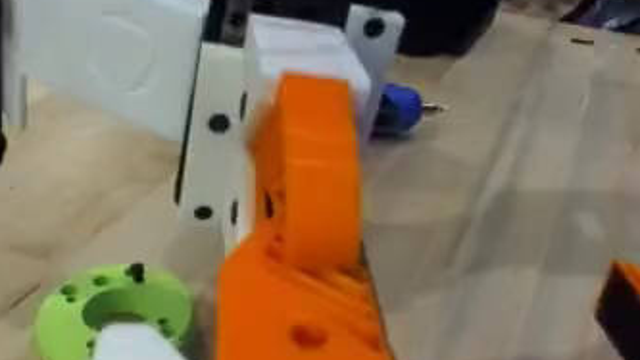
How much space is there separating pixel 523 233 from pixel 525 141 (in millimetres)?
150

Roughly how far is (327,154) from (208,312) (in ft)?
0.858

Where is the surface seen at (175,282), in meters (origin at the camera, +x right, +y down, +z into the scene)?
(-0.085, 0.060, 0.406)

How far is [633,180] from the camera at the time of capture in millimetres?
599

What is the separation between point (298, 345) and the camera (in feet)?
0.493

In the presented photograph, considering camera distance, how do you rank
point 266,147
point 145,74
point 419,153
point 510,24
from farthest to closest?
point 510,24 > point 419,153 > point 145,74 > point 266,147

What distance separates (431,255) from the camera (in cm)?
48.5

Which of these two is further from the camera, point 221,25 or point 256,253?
point 221,25

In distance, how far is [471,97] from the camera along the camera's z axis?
719 millimetres

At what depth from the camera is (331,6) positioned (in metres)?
0.254

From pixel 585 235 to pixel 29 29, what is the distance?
401mm

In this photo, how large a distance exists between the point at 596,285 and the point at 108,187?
35.6cm

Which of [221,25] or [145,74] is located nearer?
[221,25]

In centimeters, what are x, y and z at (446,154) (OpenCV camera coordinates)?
(10.8, -2.0, 61.1)

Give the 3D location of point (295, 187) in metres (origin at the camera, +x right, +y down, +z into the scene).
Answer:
(-0.006, 0.002, 0.175)

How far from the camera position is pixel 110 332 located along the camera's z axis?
14.9 centimetres

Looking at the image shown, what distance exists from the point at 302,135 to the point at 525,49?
72.4cm

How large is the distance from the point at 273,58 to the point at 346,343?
93mm

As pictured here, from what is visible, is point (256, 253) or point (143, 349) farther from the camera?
point (256, 253)

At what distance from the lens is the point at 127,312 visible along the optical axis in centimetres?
40.0

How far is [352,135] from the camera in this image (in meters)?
0.187

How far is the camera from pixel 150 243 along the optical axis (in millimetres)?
471

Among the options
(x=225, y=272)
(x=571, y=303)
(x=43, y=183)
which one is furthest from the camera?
(x=43, y=183)
